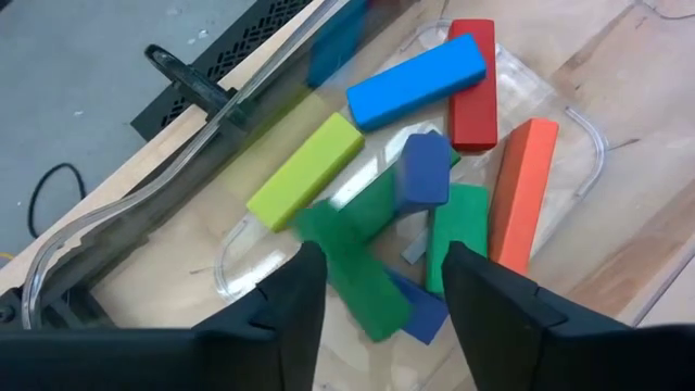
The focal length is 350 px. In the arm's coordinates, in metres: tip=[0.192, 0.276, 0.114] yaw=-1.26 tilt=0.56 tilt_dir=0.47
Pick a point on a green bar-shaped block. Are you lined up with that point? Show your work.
Green bar-shaped block: pixel (331, 147)
Spot straight below the gripper: (385, 265)
Gap right in the image ≈ -0.029 m
Gap up in the image ≈ 0.066 m
Image right, in the arm's axes = (cos(yaw), sin(yaw)) = (cos(-1.26), sin(-1.26)) = (0.306, -0.952)
Image up, in the arm's axes = (-sin(yaw), cos(yaw)) = (0.952, 0.306)
Move = gap right * image right + gap up * image up = -0.029 * (0.306, -0.952) + 0.066 * (0.952, 0.306) = (0.054, 0.048) m
Goal = tip + move = (0.192, 0.276) + (0.054, 0.048) = (0.246, 0.324) m
Distance to move = sqrt(0.054^2 + 0.048^2) = 0.072 m
Lined up (within 0.02 m)? 0.072 >= 0.02, so no
